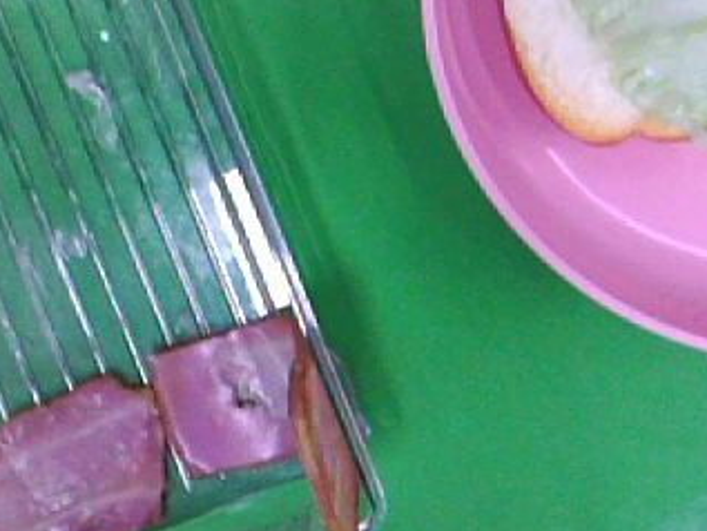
[request] I'd like the distance from the camera to the spot at (433, 170). (in mm) Digits only.
[reply] 332
[request] I'd like the distance from the camera to the spot at (547, 411). (in mm) Digits only.
[reply] 342
[request] I'd like the distance from the camera to the spot at (56, 351). (in mm) Digits only.
[reply] 342
[request] I'd like the distance from the camera to the spot at (596, 413). (in mm) Digits only.
[reply] 342
[request] I'd like the distance from the camera to the spot at (101, 155). (in mm) Digits only.
[reply] 334
[request] I'd like the distance from the camera to the spot at (511, 168). (in mm) Digits only.
[reply] 309
[request] What's the distance from my viewpoint to the spot at (667, 163)? (in mm) Digits only.
[reply] 322
[request] In the actual world, the spot at (433, 170) is how far from the spot at (101, 155)? (in mm) Digits only.
[reply] 101
